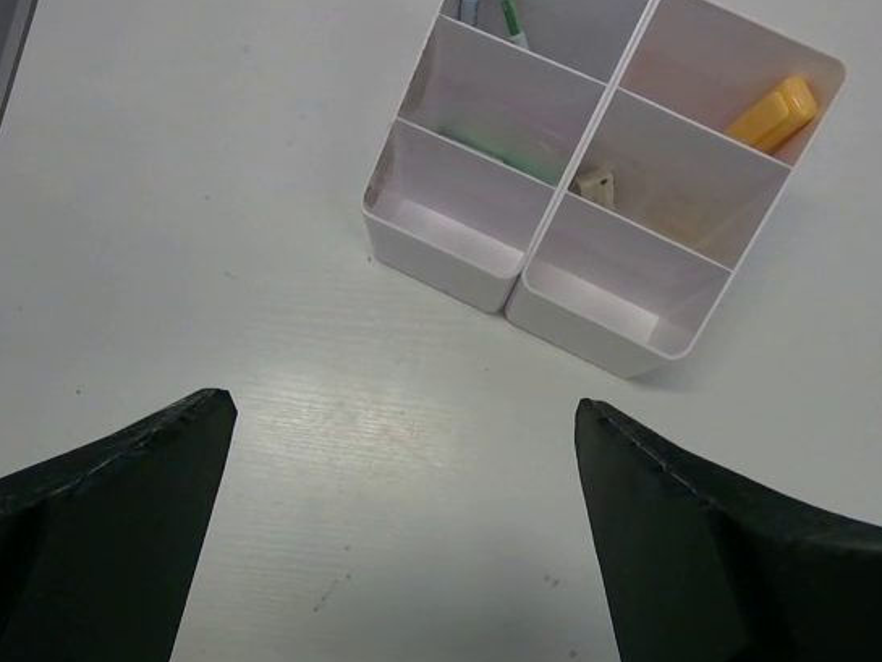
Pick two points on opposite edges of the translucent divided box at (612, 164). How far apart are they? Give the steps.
Actual size ≈ 19.3 cm
Endpoints: (415, 76), (758, 230)
Size in the image = √((758 − 415)² + (230 − 76)²) = 376 px
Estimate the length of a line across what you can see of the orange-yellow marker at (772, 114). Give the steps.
Actual size ≈ 2.3 cm
Endpoints: (760, 100), (790, 136)
Size in the image = √((790 − 760)² + (136 − 100)²) = 47 px
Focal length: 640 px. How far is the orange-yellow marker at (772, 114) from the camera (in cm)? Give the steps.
Distance from the camera = focal length × actual size ÷ size in the image = 640 × 2.3 ÷ 47 = 31.3 cm
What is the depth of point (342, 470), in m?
0.376
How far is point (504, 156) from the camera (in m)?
0.408
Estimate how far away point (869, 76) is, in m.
0.440
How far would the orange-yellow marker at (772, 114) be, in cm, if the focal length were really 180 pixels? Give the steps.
Distance from the camera = focal length × actual size ÷ size in the image = 180 × 2.3 ÷ 47 = 8.8 cm
